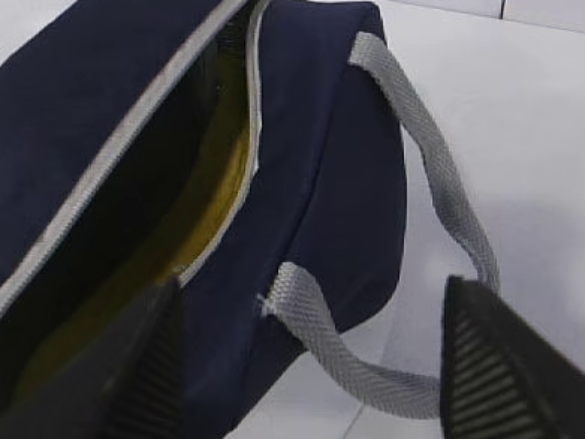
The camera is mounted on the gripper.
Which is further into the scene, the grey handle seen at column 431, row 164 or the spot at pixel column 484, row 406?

the grey handle seen at column 431, row 164

